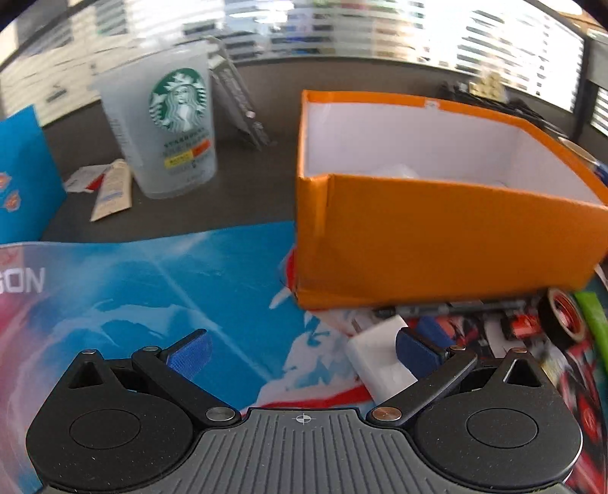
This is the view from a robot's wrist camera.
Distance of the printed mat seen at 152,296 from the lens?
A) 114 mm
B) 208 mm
B
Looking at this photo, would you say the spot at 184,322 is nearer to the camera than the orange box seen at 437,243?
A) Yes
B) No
B
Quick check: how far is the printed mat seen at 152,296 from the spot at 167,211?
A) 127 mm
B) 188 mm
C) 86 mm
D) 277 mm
A
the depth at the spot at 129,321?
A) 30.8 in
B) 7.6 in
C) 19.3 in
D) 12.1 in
B
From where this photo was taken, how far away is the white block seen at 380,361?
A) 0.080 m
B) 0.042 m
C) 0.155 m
C
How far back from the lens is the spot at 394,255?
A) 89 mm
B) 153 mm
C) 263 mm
B
